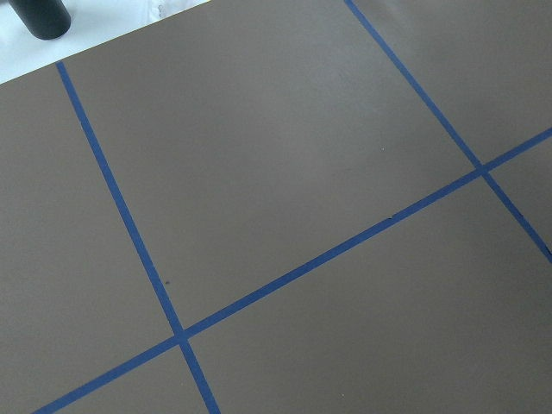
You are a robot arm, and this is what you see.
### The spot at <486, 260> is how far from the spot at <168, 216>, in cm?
About 37.2cm

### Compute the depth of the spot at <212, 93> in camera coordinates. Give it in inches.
About 20.7in

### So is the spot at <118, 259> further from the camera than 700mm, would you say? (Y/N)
N

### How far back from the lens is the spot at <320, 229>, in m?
About 0.468m

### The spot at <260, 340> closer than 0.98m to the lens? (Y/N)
Y

